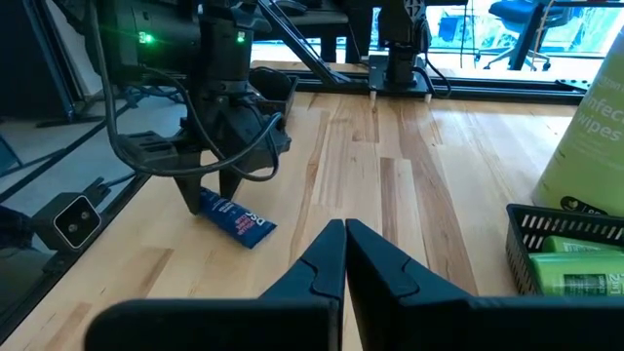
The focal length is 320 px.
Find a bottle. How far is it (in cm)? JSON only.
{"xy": [558, 244], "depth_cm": 29.6}
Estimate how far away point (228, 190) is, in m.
0.378
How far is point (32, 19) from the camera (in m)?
1.931
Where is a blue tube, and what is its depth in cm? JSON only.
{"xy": [244, 225], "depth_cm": 34.0}
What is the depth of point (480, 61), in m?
3.241
